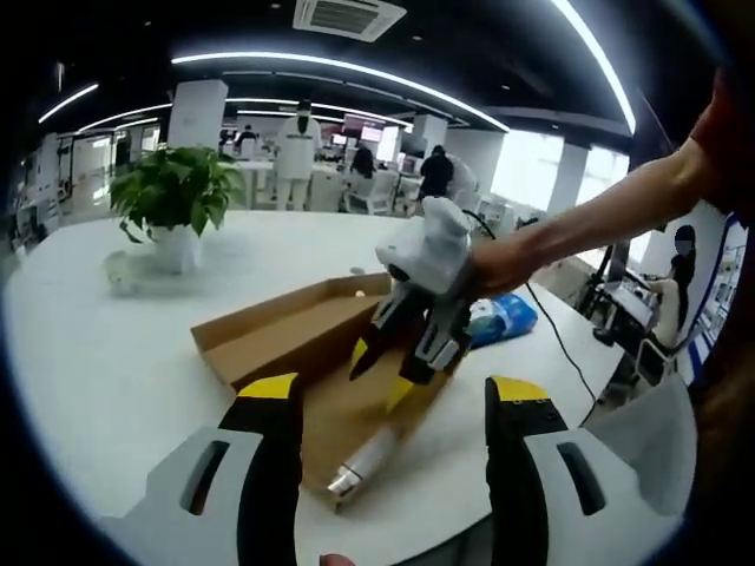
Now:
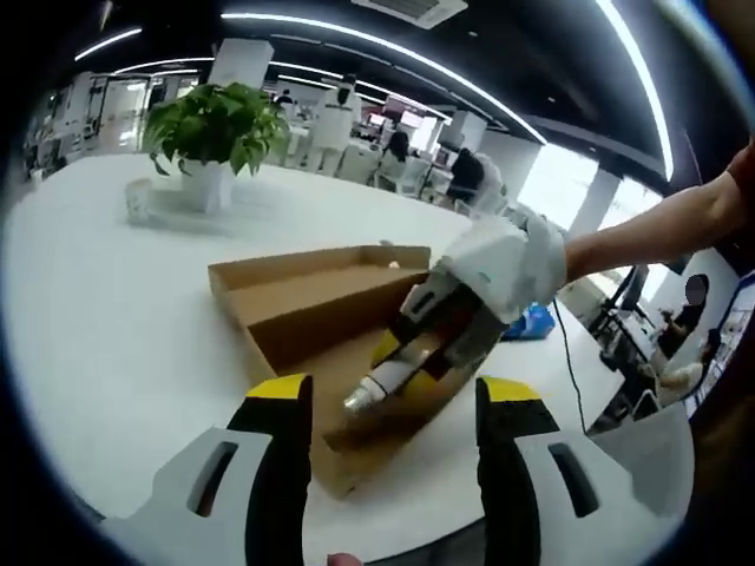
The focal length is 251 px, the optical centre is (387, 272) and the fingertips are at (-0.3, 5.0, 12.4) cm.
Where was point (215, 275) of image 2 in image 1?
[197, 336]
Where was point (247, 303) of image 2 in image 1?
[227, 358]
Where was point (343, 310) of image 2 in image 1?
[320, 347]
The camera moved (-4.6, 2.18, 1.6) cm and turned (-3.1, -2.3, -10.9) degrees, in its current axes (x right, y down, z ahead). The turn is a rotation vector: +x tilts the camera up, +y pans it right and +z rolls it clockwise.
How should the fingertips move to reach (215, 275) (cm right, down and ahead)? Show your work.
In image 1: (197, 336)
Lens distortion: too large to triangulate
Depth by eye ≈ 25.2 cm
Right of the camera ≈ -21.0 cm
Down from the camera ≈ 0.3 cm
Offset = (right, down, depth) - fingertips = (-21.0, 0.3, 25.2) - (-0.3, 5.0, 12.4) = (-20.7, -4.7, 12.8) cm
Between the fingers? no
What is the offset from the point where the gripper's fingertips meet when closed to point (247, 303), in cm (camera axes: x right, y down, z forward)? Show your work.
In image 1: (227, 358)
Lens distortion: too large to triangulate
Depth by eye ≈ 24.7 cm
Right of the camera ≈ -15.7 cm
Down from the camera ≈ 3.5 cm
Offset = (right, down, depth) - fingertips = (-15.7, 3.5, 24.7) - (-0.3, 5.0, 12.4) = (-15.4, -1.5, 12.3) cm
Between the fingers? no
